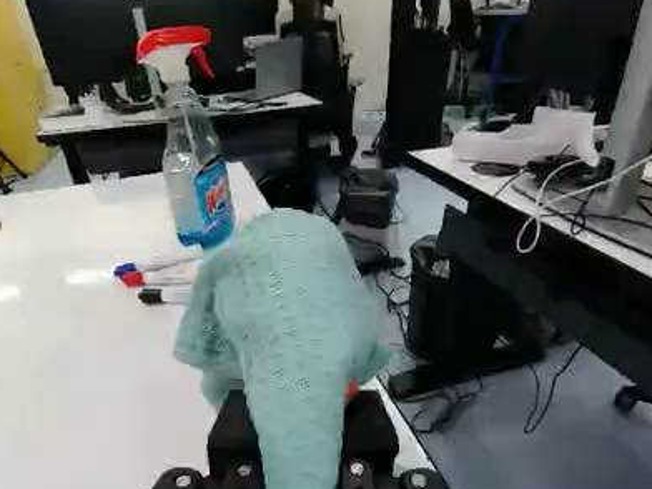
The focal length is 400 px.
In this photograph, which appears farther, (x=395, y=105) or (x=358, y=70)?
(x=358, y=70)

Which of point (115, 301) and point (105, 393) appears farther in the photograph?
point (115, 301)

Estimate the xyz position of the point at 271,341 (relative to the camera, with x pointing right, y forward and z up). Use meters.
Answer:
(-0.019, 0.137, -0.035)

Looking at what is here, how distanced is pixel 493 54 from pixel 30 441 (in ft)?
17.839

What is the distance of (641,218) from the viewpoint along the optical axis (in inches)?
24.35

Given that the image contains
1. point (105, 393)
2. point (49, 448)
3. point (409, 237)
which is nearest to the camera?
point (49, 448)

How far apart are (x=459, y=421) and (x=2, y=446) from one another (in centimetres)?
122.8

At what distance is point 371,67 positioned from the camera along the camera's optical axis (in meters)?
5.412

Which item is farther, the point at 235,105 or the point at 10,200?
the point at 235,105

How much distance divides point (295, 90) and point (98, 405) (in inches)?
82.32

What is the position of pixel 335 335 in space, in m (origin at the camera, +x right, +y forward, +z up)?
(0.003, 0.143, -0.034)

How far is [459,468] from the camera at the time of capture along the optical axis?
3.491 ft

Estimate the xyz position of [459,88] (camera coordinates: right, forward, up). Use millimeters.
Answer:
(1526, 5065, 1744)

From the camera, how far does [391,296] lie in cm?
183.3

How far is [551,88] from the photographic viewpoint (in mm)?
839

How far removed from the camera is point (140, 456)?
0.901ft

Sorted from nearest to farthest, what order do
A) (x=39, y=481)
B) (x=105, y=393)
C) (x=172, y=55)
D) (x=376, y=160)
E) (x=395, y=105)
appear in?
1. (x=39, y=481)
2. (x=105, y=393)
3. (x=172, y=55)
4. (x=395, y=105)
5. (x=376, y=160)

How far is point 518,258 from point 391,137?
279.9cm

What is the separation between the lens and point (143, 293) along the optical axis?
1.496 feet

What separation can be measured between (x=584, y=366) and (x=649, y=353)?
1052mm

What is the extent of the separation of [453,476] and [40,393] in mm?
1081

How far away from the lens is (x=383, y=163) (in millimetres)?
3527

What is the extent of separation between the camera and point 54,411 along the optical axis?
31.1 cm
